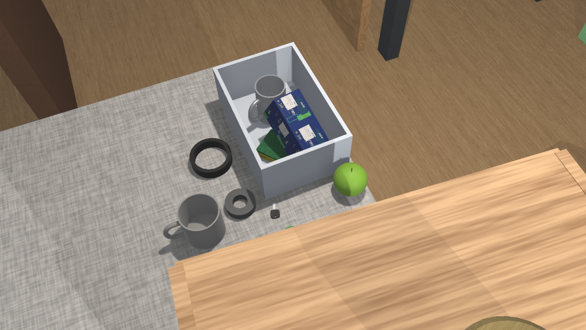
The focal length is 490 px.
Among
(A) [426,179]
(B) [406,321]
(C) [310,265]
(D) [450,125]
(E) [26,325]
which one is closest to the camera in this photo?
(B) [406,321]

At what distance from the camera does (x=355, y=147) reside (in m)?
2.24

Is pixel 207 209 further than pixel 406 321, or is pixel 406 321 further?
pixel 207 209

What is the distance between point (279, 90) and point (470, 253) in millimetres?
829

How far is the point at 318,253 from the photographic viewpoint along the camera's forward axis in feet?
1.23

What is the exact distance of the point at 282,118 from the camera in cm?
101.5

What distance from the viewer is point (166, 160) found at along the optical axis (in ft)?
3.66

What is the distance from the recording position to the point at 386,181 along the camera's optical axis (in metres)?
2.14

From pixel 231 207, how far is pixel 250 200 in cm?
4.3

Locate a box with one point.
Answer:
(294,123)

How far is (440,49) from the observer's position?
2580 millimetres

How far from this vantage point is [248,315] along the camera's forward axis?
1.147ft

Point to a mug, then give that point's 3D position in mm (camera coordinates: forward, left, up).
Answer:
(266, 89), at (1152, 62, 177)

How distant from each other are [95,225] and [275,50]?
21.72 inches

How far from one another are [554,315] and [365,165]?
185.1cm

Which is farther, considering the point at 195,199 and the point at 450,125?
the point at 450,125

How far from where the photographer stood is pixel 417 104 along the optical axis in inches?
93.62

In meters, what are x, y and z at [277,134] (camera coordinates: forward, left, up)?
(1.065, 0.033, 0.066)

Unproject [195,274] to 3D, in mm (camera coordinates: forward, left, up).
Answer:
(367, 73, -81)
